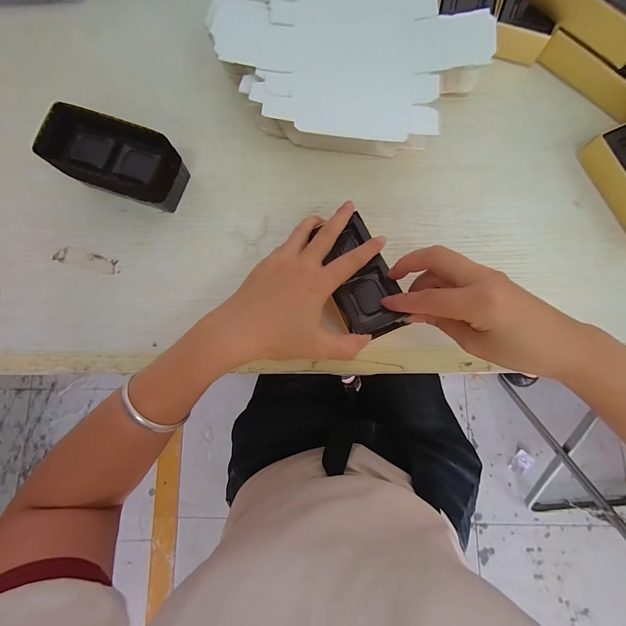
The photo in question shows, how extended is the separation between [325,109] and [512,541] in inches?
47.49

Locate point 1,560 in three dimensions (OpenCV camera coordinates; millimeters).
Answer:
(-199, 158, 195)

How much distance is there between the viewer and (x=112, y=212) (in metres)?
0.32

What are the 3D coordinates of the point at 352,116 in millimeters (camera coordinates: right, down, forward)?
(36, -179, 280)

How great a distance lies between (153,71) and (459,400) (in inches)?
41.21

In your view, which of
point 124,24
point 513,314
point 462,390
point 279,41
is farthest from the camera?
point 462,390

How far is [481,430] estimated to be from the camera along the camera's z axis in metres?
0.95

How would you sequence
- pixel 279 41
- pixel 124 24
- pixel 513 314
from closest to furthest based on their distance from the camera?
pixel 513 314 < pixel 279 41 < pixel 124 24

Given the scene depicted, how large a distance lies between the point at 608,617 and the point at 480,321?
1299 mm

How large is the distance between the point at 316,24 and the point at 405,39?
0.09 m

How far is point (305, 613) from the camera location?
178mm

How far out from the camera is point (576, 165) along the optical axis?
1.012 feet

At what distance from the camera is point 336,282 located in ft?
0.79

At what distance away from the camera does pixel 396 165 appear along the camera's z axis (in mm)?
316

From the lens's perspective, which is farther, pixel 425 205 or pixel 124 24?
pixel 124 24

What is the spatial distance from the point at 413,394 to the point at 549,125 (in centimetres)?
36.3

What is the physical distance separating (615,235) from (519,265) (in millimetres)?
93

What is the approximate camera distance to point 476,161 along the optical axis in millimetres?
316

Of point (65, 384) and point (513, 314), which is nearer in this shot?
point (513, 314)

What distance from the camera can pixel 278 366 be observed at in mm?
293

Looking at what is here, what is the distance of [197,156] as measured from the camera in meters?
0.33

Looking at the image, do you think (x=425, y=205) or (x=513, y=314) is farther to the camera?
(x=425, y=205)

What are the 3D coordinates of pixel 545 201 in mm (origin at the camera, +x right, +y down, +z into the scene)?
(230, -111, 303)
